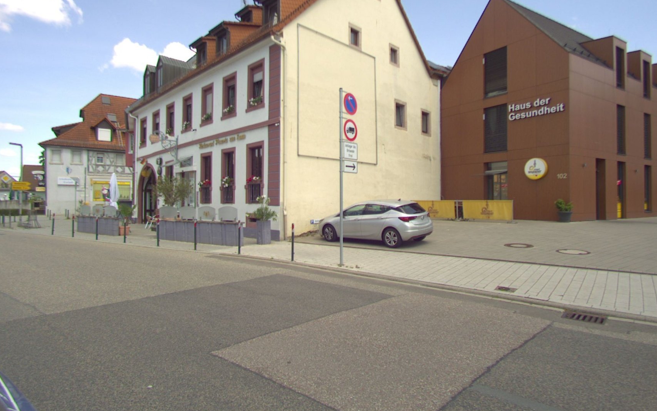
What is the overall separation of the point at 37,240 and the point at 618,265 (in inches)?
720

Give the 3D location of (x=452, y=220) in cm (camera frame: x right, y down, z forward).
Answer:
(547, 63, 1745)

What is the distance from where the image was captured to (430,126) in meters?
22.9

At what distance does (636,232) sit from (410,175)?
402 inches

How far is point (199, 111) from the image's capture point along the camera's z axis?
1932cm

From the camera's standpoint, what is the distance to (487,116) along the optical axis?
21.3 m

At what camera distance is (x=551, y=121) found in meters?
18.4

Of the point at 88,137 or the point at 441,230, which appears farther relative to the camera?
the point at 88,137

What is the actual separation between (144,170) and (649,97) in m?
30.5

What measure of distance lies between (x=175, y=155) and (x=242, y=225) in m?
10.5

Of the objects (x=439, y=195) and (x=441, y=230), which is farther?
(x=439, y=195)

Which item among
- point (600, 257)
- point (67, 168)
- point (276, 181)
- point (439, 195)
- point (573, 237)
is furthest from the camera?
point (67, 168)

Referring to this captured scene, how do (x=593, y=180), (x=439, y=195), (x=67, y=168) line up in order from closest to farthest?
(x=593, y=180)
(x=439, y=195)
(x=67, y=168)

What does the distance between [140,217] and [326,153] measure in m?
16.3

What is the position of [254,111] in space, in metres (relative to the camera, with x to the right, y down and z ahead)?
(-3.06, -3.78, 15.75)

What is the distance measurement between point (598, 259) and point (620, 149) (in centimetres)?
1480

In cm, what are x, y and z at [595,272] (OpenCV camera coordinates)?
(535, 131, 809)

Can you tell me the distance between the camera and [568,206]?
57.4 ft

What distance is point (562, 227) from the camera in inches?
552

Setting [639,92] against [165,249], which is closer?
[165,249]

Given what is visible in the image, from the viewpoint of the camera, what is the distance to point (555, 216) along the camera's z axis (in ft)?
60.2

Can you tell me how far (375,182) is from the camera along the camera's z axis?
62.1 ft

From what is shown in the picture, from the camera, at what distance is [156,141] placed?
23458mm
